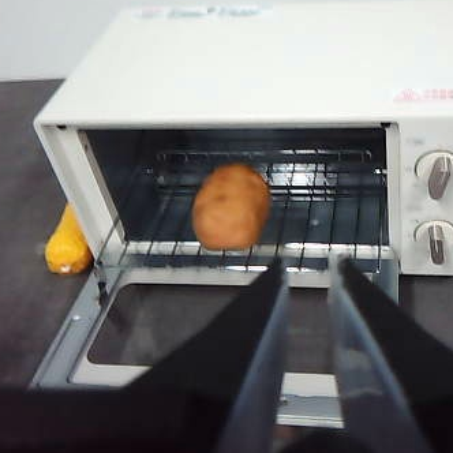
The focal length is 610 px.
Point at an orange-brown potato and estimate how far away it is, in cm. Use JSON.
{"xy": [231, 206], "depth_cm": 50.7}
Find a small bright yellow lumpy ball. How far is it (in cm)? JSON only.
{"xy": [66, 243], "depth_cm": 62.3}
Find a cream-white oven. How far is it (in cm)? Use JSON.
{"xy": [294, 52], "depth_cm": 55.7}
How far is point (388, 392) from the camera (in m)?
0.09
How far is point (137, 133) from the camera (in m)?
0.64
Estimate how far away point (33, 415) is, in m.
0.06
